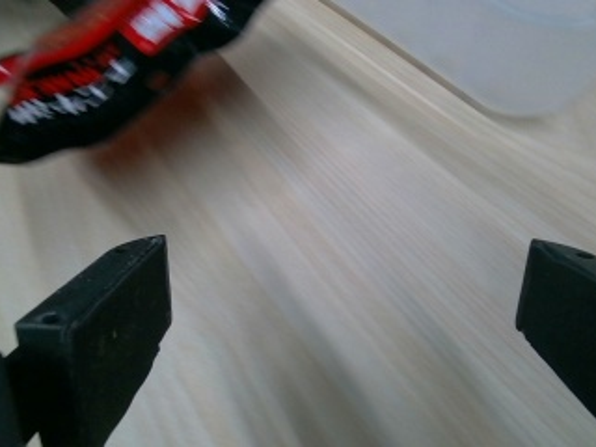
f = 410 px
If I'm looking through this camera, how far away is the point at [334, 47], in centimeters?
around 19.9 centimeters
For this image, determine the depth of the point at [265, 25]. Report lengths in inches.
around 8.5 inches
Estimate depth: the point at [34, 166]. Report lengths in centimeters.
around 19.2 centimeters
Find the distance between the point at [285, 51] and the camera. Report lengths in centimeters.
around 20.4 centimeters
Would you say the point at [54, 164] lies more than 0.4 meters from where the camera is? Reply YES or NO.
NO
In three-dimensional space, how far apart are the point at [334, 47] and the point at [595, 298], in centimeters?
around 16.7 centimeters
